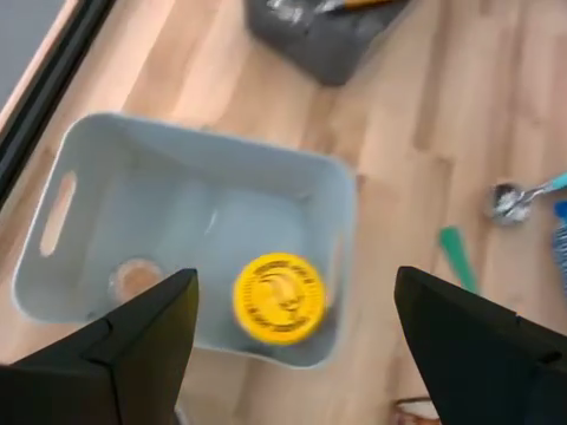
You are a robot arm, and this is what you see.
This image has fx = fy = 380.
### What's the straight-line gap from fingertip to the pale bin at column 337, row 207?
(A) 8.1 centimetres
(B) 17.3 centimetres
B

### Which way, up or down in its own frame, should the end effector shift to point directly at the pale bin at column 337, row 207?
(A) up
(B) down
B

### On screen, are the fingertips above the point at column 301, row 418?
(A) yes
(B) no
A

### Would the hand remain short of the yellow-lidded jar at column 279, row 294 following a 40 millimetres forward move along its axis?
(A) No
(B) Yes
B

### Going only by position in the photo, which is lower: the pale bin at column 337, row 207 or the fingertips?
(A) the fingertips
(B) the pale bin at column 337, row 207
A

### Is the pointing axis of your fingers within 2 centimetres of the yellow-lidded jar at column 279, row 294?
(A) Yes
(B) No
B

